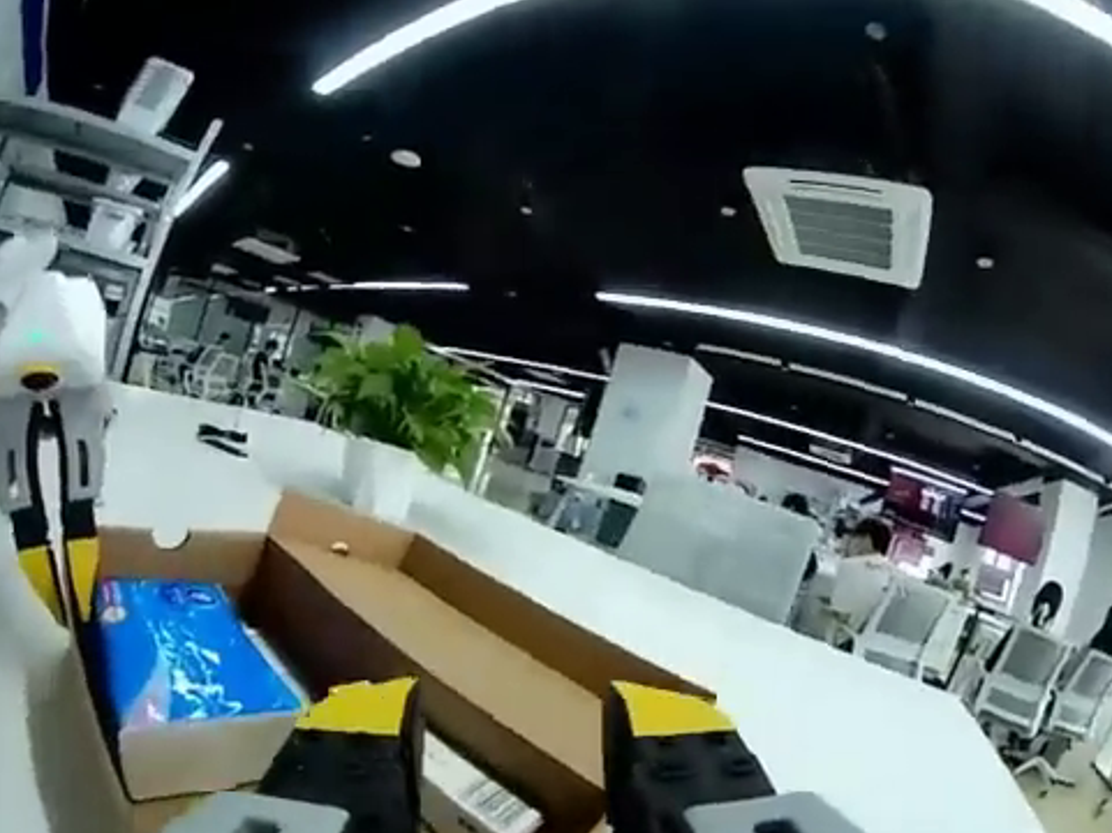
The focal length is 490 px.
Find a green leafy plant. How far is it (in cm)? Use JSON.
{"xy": [398, 394], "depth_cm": 78.6}
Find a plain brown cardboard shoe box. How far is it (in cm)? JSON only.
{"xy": [357, 598], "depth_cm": 28.9}
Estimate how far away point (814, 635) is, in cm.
216.0
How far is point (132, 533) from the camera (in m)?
0.239
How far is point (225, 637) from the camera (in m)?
0.231
